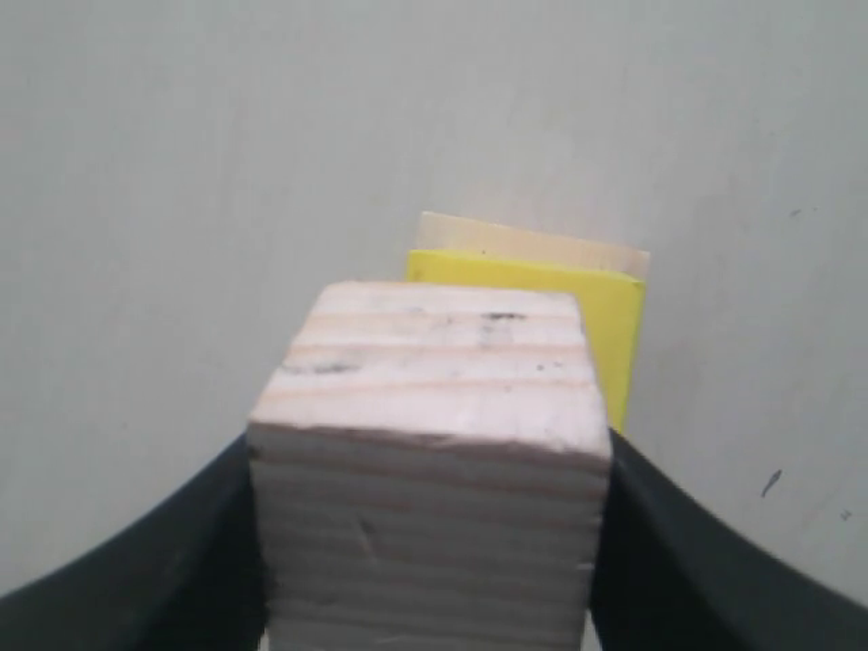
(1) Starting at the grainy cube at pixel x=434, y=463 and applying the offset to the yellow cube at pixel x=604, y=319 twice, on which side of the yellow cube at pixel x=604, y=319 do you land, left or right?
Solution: Right.
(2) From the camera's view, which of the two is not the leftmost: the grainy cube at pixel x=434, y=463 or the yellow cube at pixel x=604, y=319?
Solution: The yellow cube.
